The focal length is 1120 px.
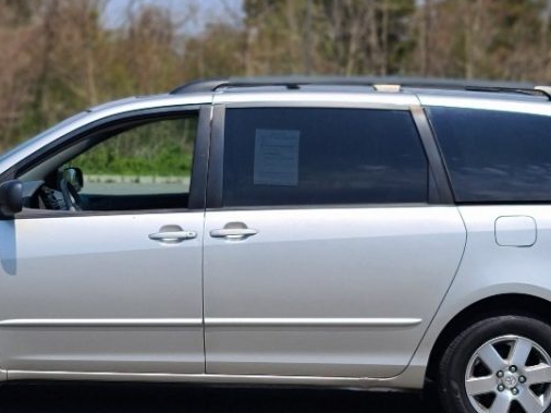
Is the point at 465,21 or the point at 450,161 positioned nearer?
the point at 450,161

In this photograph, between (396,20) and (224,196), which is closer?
(224,196)

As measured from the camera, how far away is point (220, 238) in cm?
573

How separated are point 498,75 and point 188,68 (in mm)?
9549

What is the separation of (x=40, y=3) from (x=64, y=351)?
25298 mm

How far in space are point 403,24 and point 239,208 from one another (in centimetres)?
2720

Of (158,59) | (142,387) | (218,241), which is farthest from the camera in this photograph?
(158,59)

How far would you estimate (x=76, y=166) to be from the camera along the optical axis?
6.18 meters

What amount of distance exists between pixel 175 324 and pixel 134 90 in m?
22.6

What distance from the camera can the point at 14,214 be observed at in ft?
18.7

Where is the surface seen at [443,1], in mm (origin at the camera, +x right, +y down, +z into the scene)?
(4837, -5893, 32789)

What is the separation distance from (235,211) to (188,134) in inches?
21.4

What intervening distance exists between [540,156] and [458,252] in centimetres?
70

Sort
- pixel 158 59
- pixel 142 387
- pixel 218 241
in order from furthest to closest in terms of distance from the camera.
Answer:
pixel 158 59
pixel 142 387
pixel 218 241

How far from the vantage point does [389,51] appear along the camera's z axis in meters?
32.1

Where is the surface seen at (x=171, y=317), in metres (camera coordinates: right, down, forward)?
(-0.54, 0.57, 5.74)

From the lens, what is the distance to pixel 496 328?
230 inches

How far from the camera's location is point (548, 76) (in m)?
33.4

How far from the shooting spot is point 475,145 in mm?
5995

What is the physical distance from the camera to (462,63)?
1275 inches

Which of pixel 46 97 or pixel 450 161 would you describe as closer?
pixel 450 161

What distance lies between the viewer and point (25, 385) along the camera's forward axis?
6819 millimetres

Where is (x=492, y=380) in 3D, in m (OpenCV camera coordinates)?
(1.13, 0.91, 5.88)
